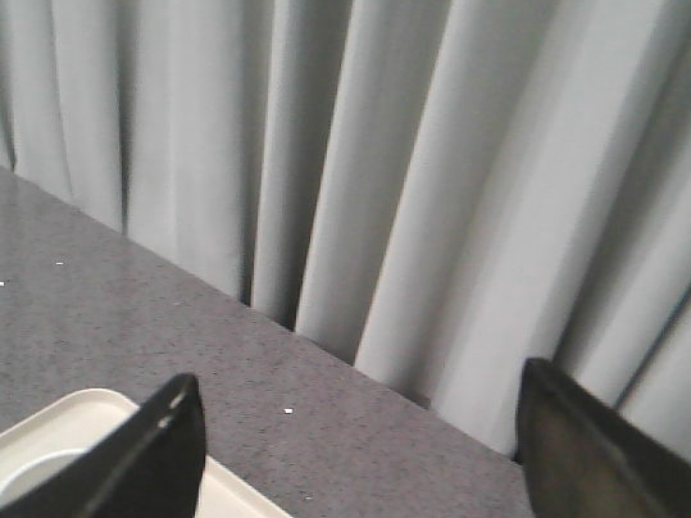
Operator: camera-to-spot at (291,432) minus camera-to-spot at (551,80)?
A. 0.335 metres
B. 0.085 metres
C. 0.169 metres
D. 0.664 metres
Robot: B.
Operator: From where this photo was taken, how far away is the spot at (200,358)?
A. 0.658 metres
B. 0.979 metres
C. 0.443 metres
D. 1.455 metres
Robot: A.
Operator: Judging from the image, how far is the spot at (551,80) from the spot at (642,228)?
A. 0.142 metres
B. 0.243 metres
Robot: A.
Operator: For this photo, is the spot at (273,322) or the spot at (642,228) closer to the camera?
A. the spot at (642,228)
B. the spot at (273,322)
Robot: A.
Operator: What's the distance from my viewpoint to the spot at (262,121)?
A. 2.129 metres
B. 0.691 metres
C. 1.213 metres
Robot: B.
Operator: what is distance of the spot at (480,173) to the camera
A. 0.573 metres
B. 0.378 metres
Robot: A.
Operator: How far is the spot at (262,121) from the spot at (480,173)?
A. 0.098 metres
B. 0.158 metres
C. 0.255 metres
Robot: C.
